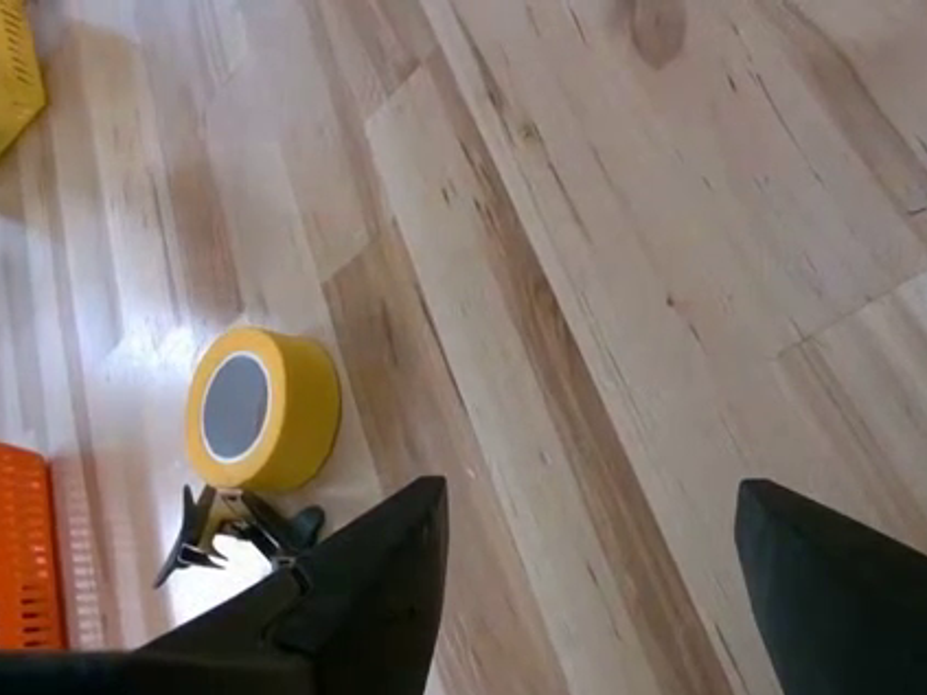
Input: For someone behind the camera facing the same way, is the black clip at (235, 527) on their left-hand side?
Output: yes
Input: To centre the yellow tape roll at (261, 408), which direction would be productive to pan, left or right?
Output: left
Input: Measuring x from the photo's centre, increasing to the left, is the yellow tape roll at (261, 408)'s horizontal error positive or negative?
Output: positive
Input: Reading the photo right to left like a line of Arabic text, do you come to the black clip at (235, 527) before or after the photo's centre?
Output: after
